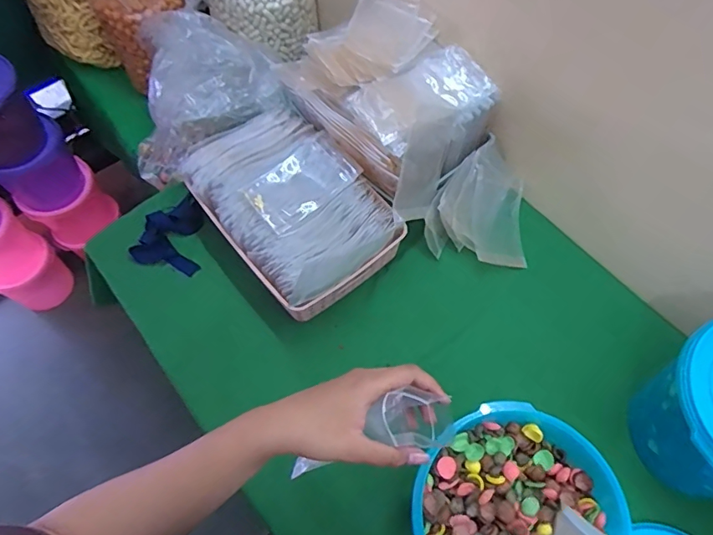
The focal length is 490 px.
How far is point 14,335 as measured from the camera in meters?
1.574

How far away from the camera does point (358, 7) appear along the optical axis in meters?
0.787

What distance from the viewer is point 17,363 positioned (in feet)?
5.122

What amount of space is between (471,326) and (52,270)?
135.8 centimetres

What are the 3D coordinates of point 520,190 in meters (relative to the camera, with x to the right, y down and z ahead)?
(0.286, -0.134, 0.852)

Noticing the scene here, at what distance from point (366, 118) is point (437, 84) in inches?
5.61

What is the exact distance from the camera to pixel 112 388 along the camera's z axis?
1.559 metres

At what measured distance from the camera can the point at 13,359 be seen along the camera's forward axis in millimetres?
1565

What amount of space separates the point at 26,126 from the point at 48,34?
0.224 m

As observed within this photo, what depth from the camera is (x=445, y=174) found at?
80.3 centimetres

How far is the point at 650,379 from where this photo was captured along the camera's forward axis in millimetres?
675

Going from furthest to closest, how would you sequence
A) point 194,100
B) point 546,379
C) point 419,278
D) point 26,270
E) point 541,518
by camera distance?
point 26,270 → point 194,100 → point 419,278 → point 546,379 → point 541,518

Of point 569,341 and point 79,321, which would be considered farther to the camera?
point 79,321

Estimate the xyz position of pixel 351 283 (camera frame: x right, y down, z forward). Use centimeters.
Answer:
(-0.8, 2.5, 76.0)

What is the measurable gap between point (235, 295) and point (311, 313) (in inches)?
5.12

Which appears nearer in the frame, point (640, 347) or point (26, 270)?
point (640, 347)

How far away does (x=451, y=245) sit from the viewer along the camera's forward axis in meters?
0.821

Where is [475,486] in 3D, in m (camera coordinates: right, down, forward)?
(0.127, 0.234, 0.513)

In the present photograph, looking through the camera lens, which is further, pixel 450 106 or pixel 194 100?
pixel 194 100

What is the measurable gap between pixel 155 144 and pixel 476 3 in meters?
0.638

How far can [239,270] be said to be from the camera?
0.790 meters

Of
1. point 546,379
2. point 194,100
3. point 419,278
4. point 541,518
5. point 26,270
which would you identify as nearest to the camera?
point 541,518

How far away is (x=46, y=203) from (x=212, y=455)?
128.1cm
